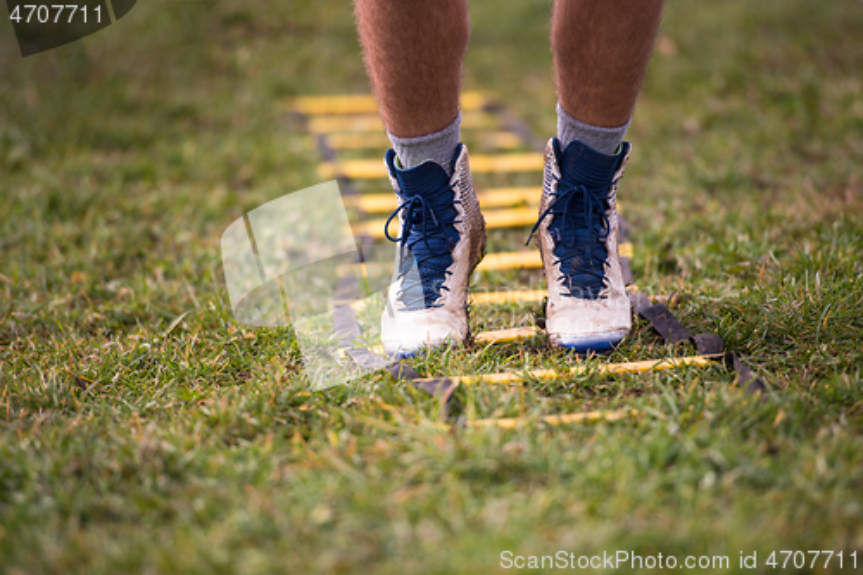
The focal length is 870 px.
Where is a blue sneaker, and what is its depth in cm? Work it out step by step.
Pixel: (582, 247)
Opposite edges: (577, 140), (589, 353)
Apparent span = √((589 - 577)² + (353 - 140)²) = 213 px
Physical span ≈ 28.3 cm
Distance = focal length × physical span / apparent span = 870 × 28.3 / 213 = 115.6 cm
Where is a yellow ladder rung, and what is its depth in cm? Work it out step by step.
Pixel: (585, 370)
Opposite edges: (416, 380), (710, 360)
Apparent span = √((710 - 416)² + (380 - 360)²) = 295 px
Physical span ≈ 36.9 cm
Distance = focal length × physical span / apparent span = 870 × 36.9 / 295 = 108.8 cm
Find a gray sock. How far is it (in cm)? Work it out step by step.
Pixel: (589, 133)
Opposite edges: (558, 125), (622, 140)
Apparent span = √((622 - 558)² + (140 - 125)²) = 66 px
Physical span ≈ 8.6 cm
Distance = focal length × physical span / apparent span = 870 × 8.6 / 66 = 113.4 cm
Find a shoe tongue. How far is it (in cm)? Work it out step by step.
Pixel: (585, 164)
Opposite edges: (554, 152), (613, 176)
Apparent span = √((613 - 554)² + (176 - 152)²) = 64 px
Physical span ≈ 8.3 cm
Distance = focal length × physical span / apparent span = 870 × 8.3 / 64 = 112.8 cm
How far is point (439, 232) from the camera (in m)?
1.161
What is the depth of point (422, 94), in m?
1.095
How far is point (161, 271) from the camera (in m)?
1.454
